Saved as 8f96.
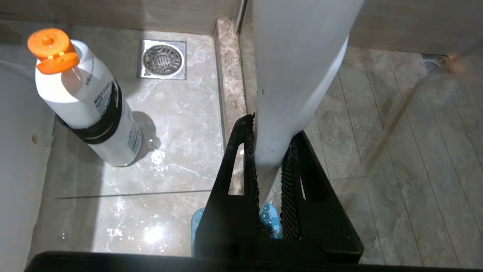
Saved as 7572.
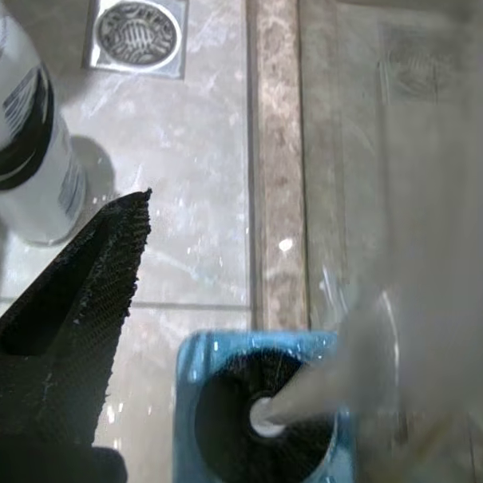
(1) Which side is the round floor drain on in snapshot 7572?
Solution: left
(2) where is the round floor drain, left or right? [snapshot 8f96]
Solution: left
